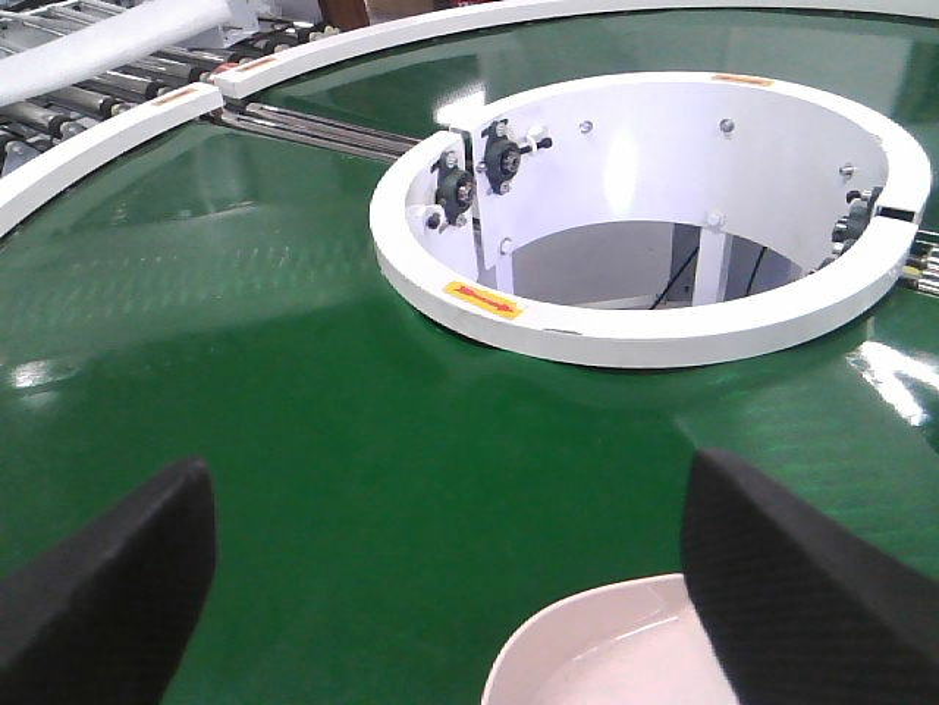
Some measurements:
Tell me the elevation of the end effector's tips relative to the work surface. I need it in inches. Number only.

12.2

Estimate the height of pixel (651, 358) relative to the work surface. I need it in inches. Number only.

0.7

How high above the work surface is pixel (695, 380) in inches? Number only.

0.0

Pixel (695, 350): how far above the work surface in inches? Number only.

0.9

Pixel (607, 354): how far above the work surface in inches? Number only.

0.8

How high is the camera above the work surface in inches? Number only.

16.0

